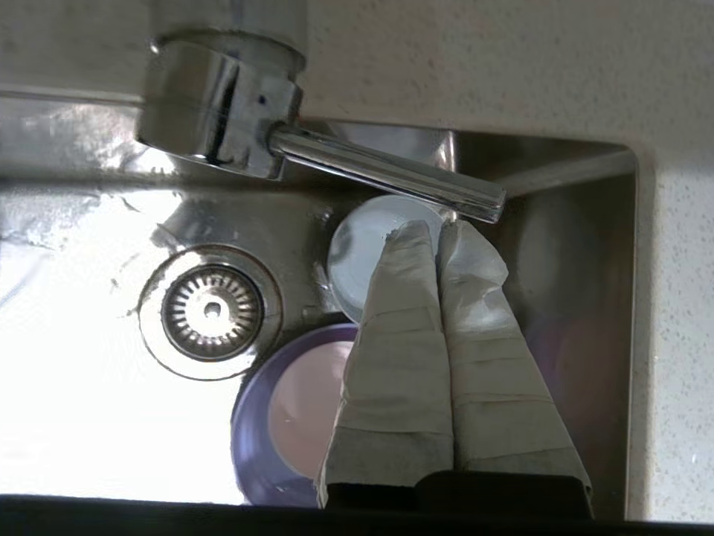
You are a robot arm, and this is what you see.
farther from camera (point <367, 264> vs point <3, 62>) = point <367, 264>
point <706, 468>–the lever at <383, 172> distance (m) = 0.336
viewer distance to the lever at <383, 172> (m) = 0.136
point <49, 95> depth (from camera) (m) = 0.191
distance from camera to point <233, 81> (m) = 0.133
point <312, 380> observed depth (m) = 0.422
point <108, 413> camera range (m) = 0.402
point <706, 468> depth (m) = 0.312
